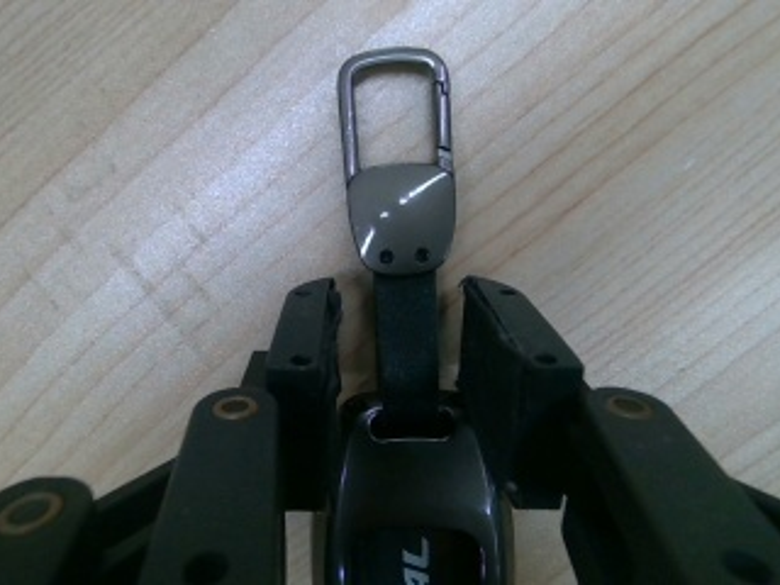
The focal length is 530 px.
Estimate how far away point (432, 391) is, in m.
0.089
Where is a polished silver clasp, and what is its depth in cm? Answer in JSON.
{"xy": [400, 203], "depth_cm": 8.6}
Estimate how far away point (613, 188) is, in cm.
10.7
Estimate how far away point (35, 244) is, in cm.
11.1
